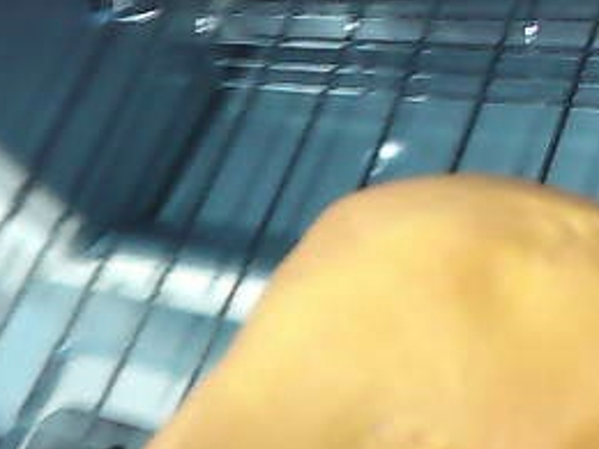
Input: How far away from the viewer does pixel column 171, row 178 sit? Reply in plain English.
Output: The camera sees pixel column 171, row 178 at a depth of 36.5 cm.
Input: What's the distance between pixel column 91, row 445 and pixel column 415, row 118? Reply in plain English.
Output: Pixel column 91, row 445 and pixel column 415, row 118 are 14.3 cm apart.
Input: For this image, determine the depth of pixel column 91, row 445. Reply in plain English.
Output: Seen from the camera, pixel column 91, row 445 lies at a depth of 30.2 cm.
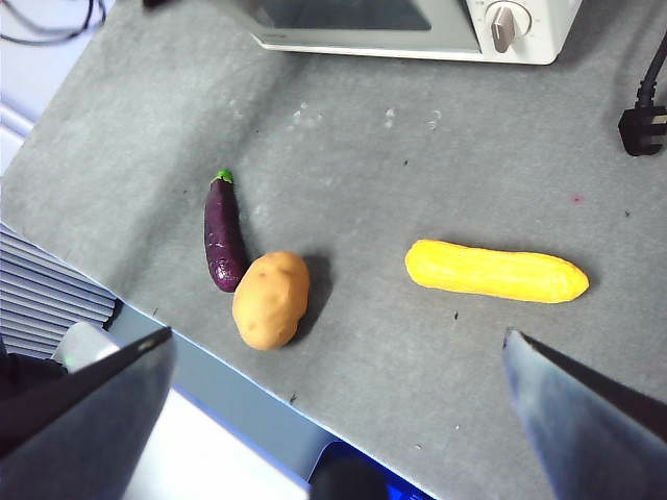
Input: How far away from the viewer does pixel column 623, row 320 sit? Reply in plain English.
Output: The camera sees pixel column 623, row 320 at a depth of 32.8 cm.
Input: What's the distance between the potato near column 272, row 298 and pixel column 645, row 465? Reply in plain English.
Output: The potato near column 272, row 298 and pixel column 645, row 465 are 34.9 cm apart.
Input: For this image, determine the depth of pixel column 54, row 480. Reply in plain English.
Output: Seen from the camera, pixel column 54, row 480 lies at a depth of 8.2 cm.
